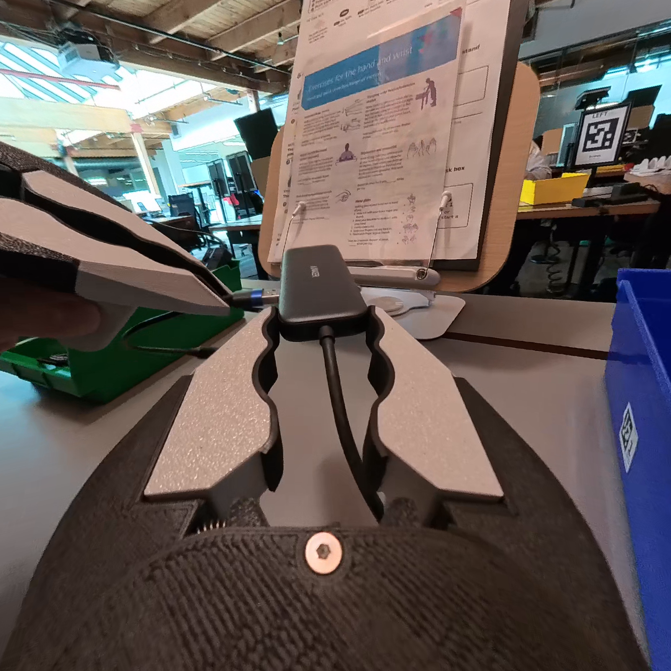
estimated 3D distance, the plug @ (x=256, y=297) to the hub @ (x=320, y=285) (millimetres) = 34
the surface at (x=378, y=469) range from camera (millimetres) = 74
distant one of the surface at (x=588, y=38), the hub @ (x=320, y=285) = surface at (x=588, y=38)
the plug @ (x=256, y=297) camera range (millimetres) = 160
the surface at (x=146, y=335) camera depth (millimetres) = 383
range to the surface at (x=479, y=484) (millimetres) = 65
